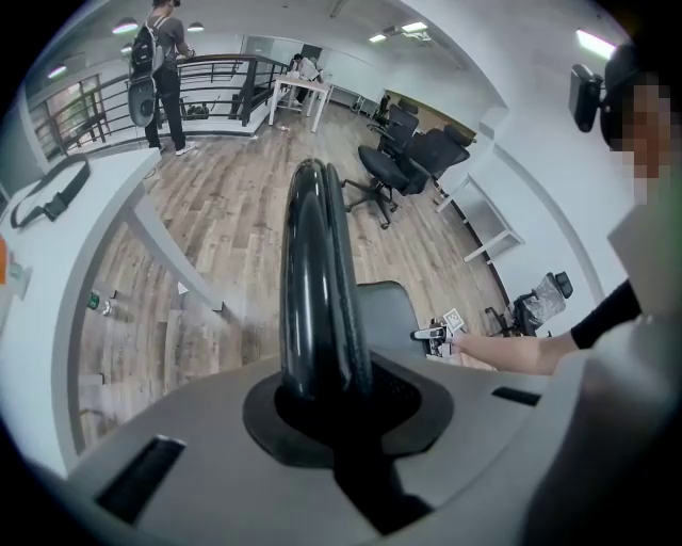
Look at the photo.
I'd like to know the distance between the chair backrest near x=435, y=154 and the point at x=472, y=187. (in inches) 84.5 inches
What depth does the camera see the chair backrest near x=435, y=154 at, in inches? 44.4 inches
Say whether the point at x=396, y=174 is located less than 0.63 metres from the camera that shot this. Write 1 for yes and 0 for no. 0
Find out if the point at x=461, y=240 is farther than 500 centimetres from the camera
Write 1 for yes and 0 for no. 0
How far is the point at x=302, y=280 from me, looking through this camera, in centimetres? 7.2 centimetres
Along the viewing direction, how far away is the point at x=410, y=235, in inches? 63.8 inches
